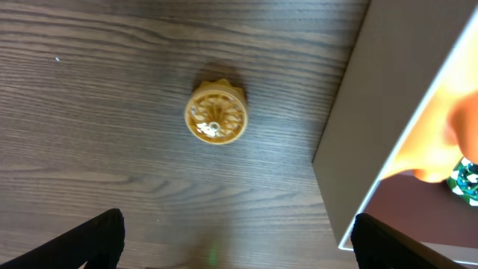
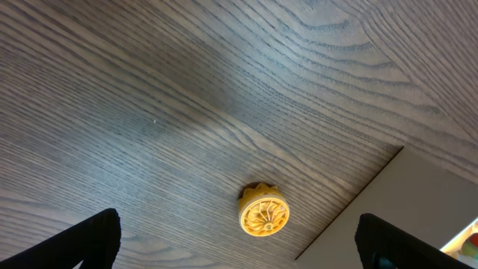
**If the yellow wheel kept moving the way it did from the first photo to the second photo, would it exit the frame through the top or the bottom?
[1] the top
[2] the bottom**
[2]

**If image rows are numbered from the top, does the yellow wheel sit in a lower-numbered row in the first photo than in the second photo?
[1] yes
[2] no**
[1]

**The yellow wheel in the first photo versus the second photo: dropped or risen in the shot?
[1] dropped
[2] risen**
[2]

